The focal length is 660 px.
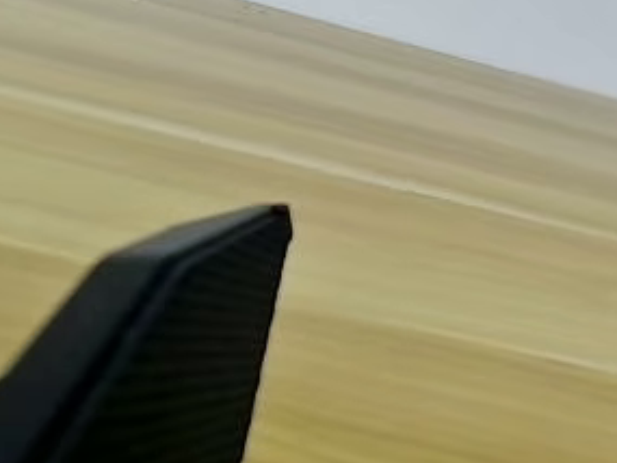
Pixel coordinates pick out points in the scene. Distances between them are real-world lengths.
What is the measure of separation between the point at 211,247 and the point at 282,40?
0.443 meters

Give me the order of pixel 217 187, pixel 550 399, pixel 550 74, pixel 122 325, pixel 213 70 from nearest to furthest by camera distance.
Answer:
pixel 122 325, pixel 550 399, pixel 217 187, pixel 213 70, pixel 550 74

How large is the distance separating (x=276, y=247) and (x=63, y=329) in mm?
35

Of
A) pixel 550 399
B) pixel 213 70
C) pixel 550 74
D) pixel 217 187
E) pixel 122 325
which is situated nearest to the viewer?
pixel 122 325

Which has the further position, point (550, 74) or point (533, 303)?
point (550, 74)

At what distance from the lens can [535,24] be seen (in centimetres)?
53.7

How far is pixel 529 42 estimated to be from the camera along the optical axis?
54.4 centimetres

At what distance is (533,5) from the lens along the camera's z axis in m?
0.530

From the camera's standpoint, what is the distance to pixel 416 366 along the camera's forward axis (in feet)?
0.628

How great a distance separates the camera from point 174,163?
0.944 ft

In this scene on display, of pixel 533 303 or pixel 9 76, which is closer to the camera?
pixel 533 303

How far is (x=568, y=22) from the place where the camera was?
532 mm

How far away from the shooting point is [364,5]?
1.808 feet

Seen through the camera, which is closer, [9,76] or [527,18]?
[9,76]

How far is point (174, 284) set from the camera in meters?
0.072

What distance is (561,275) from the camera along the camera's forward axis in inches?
10.27

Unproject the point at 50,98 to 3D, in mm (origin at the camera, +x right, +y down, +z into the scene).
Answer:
(-116, -62, 320)

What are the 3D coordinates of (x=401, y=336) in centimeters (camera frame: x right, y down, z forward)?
(2.9, 3.2, 20.4)

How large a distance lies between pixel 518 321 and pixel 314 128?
169 mm

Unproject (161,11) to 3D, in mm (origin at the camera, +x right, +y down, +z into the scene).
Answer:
(-106, -161, 490)

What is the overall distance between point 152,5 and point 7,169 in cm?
28.5

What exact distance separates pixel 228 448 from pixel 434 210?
0.219 m

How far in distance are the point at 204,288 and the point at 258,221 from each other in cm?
1.8
